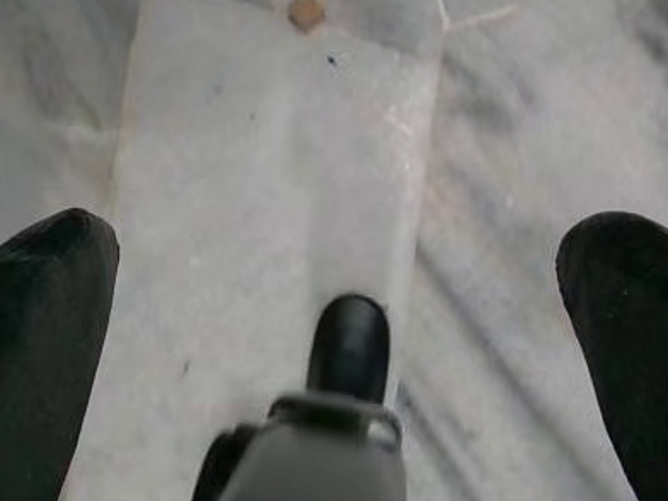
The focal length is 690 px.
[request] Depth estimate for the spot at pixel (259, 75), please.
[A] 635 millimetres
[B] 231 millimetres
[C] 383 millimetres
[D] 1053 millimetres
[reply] A
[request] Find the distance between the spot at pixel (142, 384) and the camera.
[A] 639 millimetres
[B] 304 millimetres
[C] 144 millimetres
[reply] A
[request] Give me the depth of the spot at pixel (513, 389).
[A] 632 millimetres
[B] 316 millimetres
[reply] A
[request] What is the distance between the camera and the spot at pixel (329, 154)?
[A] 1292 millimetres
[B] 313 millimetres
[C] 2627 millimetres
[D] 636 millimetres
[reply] D
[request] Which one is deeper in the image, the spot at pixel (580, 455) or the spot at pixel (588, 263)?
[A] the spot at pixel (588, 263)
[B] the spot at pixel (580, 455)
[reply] B
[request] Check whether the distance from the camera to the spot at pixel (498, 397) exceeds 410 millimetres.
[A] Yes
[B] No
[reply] A
